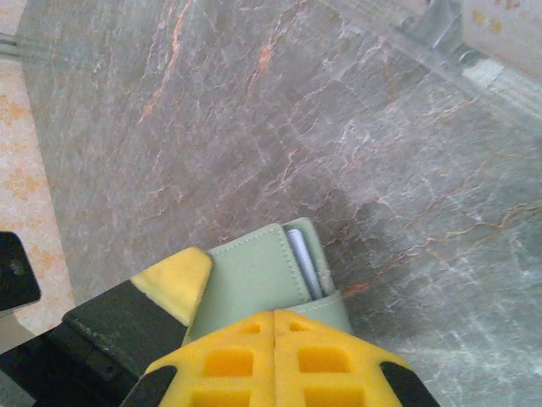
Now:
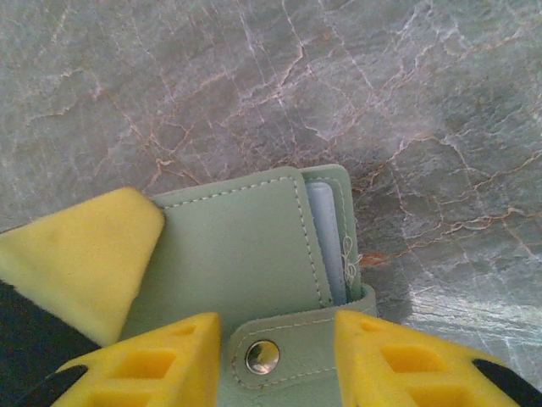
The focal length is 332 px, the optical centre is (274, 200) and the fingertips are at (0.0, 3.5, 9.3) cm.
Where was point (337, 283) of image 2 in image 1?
[313, 289]
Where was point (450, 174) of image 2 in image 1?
[389, 221]
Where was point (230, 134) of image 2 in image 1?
[260, 214]
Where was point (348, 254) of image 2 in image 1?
[321, 271]
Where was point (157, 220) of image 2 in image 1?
[209, 262]
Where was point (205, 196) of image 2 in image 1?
[232, 246]
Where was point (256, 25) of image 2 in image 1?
[264, 147]
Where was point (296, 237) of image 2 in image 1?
[284, 263]
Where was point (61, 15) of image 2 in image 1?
[157, 155]
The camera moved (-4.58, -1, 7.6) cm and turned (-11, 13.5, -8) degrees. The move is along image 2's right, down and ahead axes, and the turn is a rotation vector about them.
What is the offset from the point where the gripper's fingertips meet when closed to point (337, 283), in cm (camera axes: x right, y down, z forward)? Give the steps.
Same point in image 1: (313, 289)
Lens distortion: small
Without the rotation = (313, 289) rotated by (11, -13.5, 8) degrees = (226, 222)
Parallax in x = 226 - 337 = -111 px
Pixels from centre = 226 - 274 = -48 px
Depth = (focal length · move right - pixels from centre · move ahead) / parallax = (332 · (-4.58) - (-48) · 7.6) / (-111) = (-1520.56 - (-364.8)) / (-111) = -1155.76 / (-111) = 10.4 cm
Right of the camera = (x - centre x) · depth / focal length = (337 - 274) · 10.4 / 332 = 2.0 cm
Down from the camera = (y - centre y) · depth / focal length = (283 - 200) · 10.4 / 332 = 2.6 cm
Offset = (right, down, depth) - fingertips = (2.0, 2.6, 10.4) - (0.0, 3.5, 9.3) = (2.0, -0.9, 1.1) cm
Would closing now pinch that exact spot? maybe
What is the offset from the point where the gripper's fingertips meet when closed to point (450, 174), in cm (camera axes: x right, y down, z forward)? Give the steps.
Same point in image 1: (389, 221)
Lens distortion: small
Without the rotation = (389, 221) rotated by (11, -13.5, 8) degrees = (307, 167)
Parallax in x = 307 - 450 = -143 px
Pixels from centre = 307 - 274 = 33 px
Depth = (focal length · move right - pixels from centre · move ahead) / parallax = (332 · (-4.58) - 33 · 7.6) / (-143) = (-1520.56 - 250.8) / (-143) = -1771.36 / (-143) = 12.4 cm
Right of the camera = (x - centre x) · depth / focal length = (450 - 274) · 12.4 / 332 = 6.6 cm
Down from the camera = (y - centre y) · depth / focal length = (174 - 200) · 12.4 / 332 = -1.0 cm
Offset = (right, down, depth) - fingertips = (6.6, -1.0, 12.4) - (0.0, 3.5, 9.3) = (6.6, -4.5, 3.1) cm
Would closing now pinch that exact spot? no
